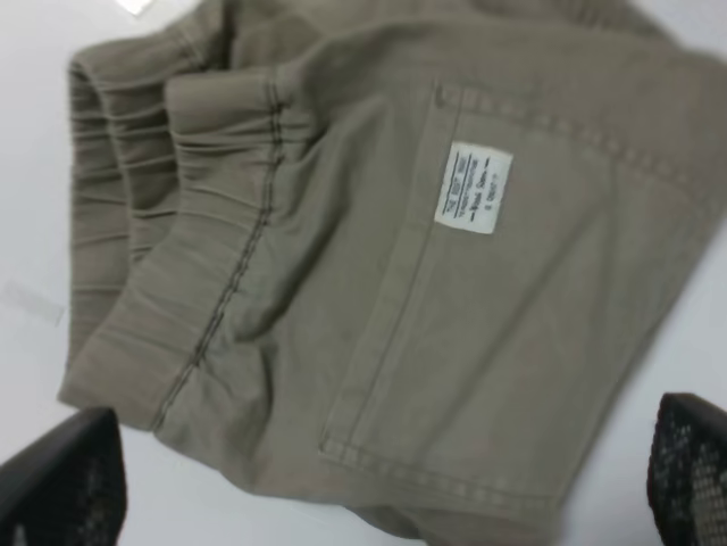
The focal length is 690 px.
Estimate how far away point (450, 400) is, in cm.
31.9
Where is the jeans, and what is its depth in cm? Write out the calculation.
Location: (374, 286)
Edge pixels: (72, 273), (690, 273)
Span in the image = 690 - 72 = 618 px
Real span ~ 30.4 cm
Depth = focal length * real span / span in the image = 690 * 30.4 / 618 = 33.9 cm
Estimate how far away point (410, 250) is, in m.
0.327
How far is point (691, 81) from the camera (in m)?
0.345
